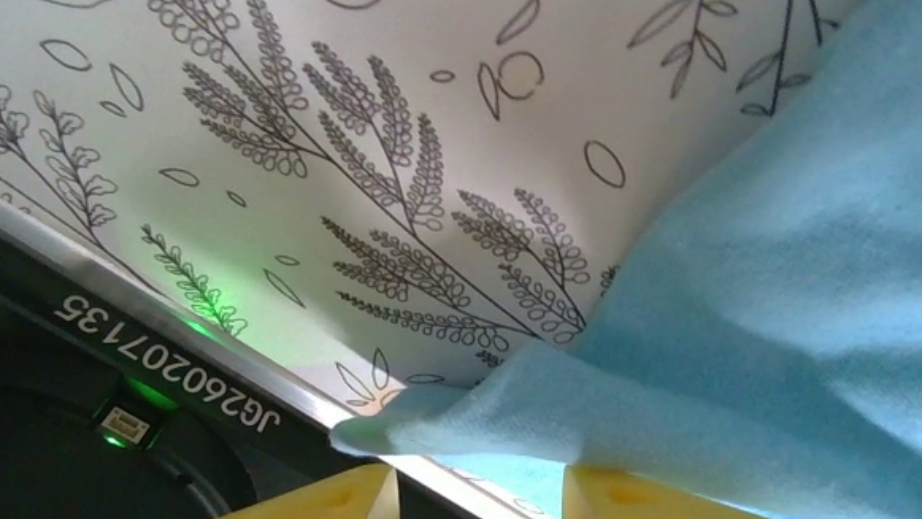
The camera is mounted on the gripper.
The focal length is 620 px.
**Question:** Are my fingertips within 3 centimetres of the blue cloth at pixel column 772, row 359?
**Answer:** no

